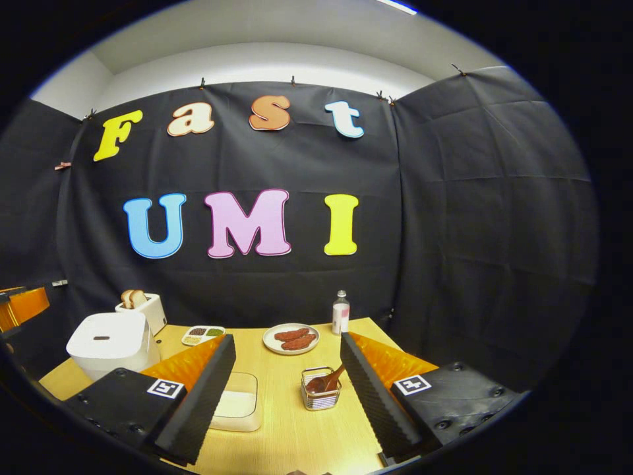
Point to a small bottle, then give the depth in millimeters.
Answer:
(340, 313), 703 millimeters

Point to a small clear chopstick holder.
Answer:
(320, 390)

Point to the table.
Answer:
(285, 429)

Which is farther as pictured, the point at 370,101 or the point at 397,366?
the point at 370,101

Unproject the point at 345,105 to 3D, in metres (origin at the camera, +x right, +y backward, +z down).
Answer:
(0.191, -0.952, -0.824)

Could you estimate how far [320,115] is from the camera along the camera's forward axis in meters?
0.910

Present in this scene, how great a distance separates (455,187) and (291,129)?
2.682ft

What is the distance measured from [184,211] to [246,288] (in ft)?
1.505

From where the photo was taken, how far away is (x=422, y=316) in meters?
0.895

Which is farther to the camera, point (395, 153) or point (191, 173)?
point (395, 153)

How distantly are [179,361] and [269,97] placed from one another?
116.1cm

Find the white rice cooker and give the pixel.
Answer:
(110,343)

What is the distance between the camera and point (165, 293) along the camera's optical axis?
2.379 feet

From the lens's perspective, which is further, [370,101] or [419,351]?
[370,101]

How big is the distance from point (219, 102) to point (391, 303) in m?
1.490

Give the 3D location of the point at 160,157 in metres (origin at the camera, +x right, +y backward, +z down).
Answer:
(-0.674, -0.684, -0.420)

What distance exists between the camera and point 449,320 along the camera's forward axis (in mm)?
763

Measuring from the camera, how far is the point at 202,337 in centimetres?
61.2

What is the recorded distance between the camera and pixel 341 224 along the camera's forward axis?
955 millimetres

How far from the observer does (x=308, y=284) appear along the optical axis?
3.013ft

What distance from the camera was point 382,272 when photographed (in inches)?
40.98
